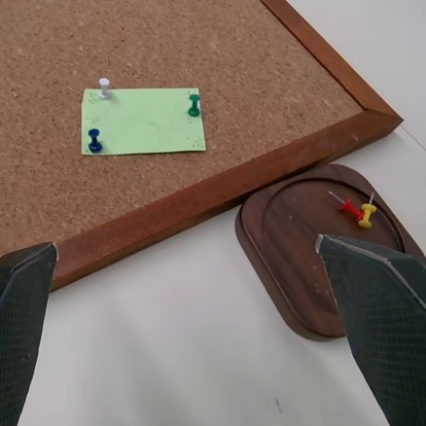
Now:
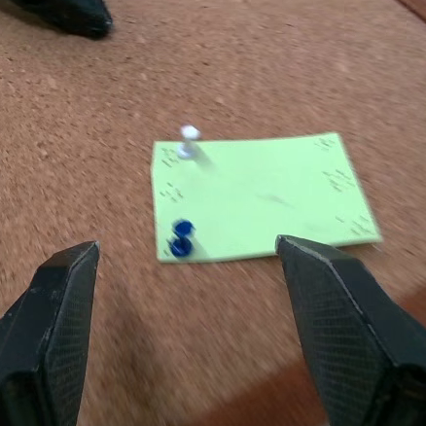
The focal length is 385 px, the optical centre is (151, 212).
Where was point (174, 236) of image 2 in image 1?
[92, 142]
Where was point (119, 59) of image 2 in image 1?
[65, 36]
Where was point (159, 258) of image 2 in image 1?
[82, 153]
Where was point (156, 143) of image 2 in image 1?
[85, 90]
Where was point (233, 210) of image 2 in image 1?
[129, 128]
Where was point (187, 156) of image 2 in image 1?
[104, 97]
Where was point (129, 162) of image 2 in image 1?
[68, 101]
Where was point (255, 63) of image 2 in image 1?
[155, 41]
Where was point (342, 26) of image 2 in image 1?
[219, 17]
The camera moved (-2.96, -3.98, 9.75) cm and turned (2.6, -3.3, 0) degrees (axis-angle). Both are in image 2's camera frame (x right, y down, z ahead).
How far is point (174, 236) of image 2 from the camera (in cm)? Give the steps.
Match in image 1: (92, 142)
Lens distortion: small
Without the rotation = (92, 142) rotated by (-2.6, 3.3, 0) degrees = (115, 160)
Parallax in y = 160 - 236 = -76 px
Pixels from centre = 160 - 212 = -52 px
Depth = (focal length · move down - pixels from centre · move ahead) / parallax = (385 · (-3.98) - (-52) · 9.75) / (-76) = (-1532.3 - (-507)) / (-76) = -1025.3 / (-76) = 13.5 cm
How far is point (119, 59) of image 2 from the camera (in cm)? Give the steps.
Match in image 1: (65, 36)
Lens distortion: small
Without the rotation = (65, 36) rotated by (-2.6, 3.3, 0) degrees = (89, 58)
Parallax in x = 89 - 119 = -30 px
Pixels from centre = 89 - 151 = -62 px
Depth = (focal length · move right - pixels from centre · move ahead) / parallax = (385 · (-2.96) - (-62) · 9.75) / (-30) = (-1139.6 - (-604.5)) / (-30) = -535.1 / (-30) = 17.8 cm
